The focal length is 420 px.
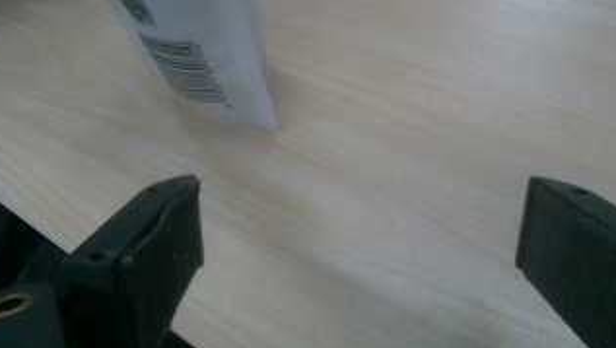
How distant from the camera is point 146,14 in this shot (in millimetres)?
128

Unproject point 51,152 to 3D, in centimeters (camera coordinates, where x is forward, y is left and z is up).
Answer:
(19.1, 11.4, 1.0)

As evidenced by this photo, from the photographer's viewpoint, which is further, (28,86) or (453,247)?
(28,86)

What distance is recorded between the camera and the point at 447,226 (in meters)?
0.143

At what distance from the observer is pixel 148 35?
0.136 meters

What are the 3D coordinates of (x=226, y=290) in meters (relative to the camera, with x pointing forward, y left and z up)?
(0.144, 0.027, -0.039)

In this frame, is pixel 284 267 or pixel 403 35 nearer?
pixel 284 267

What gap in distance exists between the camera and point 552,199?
85mm

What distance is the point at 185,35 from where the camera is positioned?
13.1 centimetres

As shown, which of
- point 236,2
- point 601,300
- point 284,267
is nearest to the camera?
point 601,300

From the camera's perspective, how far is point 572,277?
80mm

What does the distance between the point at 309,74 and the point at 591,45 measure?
0.393ft

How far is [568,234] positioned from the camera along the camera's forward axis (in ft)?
0.264

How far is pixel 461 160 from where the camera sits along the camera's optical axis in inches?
6.09

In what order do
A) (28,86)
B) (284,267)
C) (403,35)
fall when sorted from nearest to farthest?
1. (284,267)
2. (403,35)
3. (28,86)

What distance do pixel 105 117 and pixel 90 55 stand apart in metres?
0.049

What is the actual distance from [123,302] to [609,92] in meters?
0.181

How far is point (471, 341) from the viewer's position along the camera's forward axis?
4.85 inches

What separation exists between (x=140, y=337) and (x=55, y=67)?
8.01 inches

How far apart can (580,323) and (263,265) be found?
95 millimetres

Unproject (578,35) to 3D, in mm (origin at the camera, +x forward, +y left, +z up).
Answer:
(176, -116, 59)

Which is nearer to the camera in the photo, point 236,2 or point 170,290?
point 170,290

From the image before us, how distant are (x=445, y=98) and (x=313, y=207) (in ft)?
0.232
